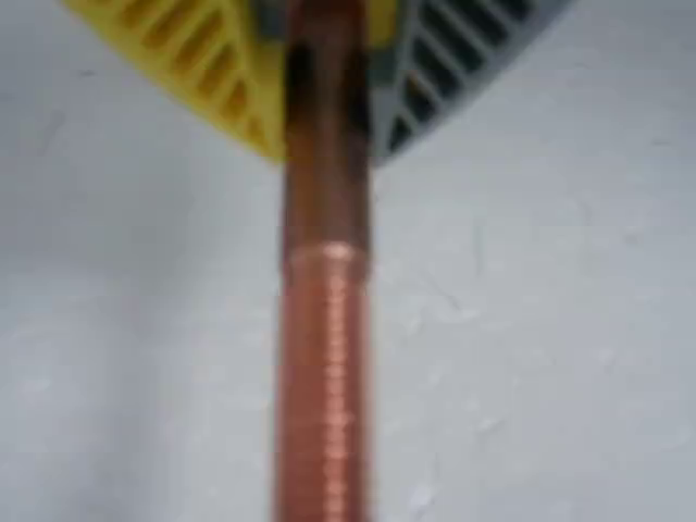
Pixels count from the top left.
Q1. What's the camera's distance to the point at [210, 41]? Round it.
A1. 8 centimetres.

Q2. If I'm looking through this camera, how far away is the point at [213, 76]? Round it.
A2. 9 centimetres.

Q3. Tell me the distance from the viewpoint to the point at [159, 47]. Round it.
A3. 8 centimetres.

